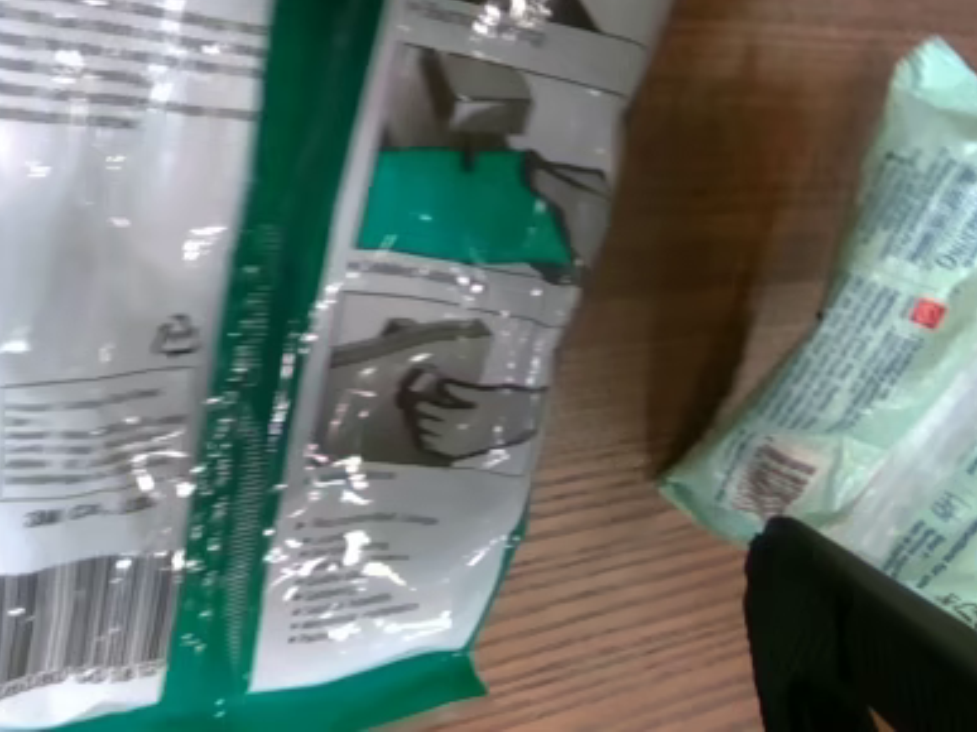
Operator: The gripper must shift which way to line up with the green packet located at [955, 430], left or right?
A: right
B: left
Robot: A
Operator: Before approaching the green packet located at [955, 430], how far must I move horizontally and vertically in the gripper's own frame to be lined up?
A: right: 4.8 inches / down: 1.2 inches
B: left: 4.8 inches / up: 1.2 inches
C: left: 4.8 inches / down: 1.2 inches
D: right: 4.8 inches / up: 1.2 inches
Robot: A
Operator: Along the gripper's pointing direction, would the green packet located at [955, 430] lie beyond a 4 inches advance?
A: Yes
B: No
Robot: B
